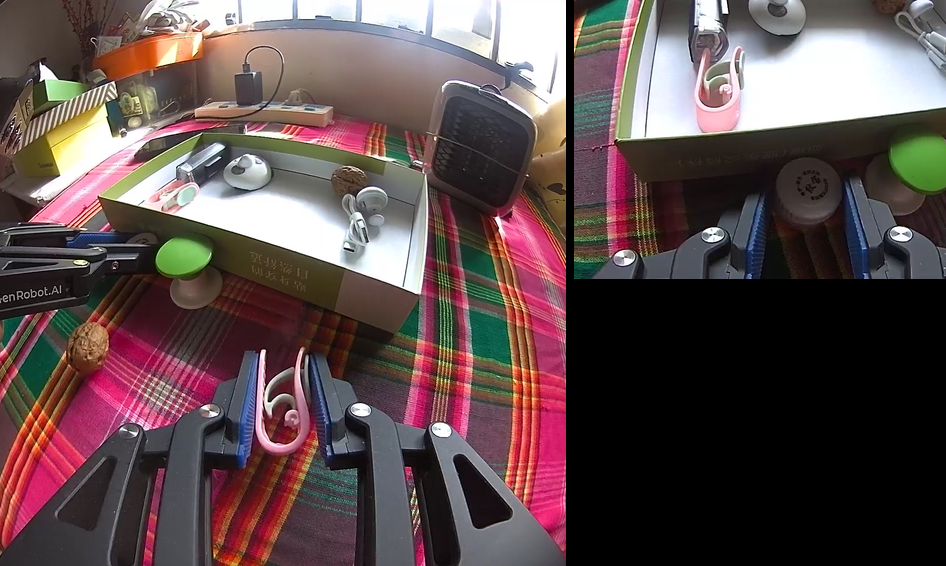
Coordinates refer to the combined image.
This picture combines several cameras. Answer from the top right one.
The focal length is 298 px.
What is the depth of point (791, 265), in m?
0.108
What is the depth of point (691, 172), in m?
0.116
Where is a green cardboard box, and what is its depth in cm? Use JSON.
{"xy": [728, 156], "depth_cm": 11.1}
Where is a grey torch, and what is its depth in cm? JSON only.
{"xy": [707, 16], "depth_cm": 15.1}
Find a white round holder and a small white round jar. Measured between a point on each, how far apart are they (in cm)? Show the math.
White round holder: pixel (777, 8), depth ~ 17.7 cm
Small white round jar: pixel (808, 185), depth ~ 11.1 cm
Difference in the image plane ~ 9.1 cm
Depth difference = 17.7 - 11.1 = 6.6 cm
Straight-line distance = sqrt(difference in the image plane**2 + depth difference**2) = sqrt(9.1**2 + 6.6**2) = 11.2 cm
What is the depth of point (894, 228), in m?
0.079
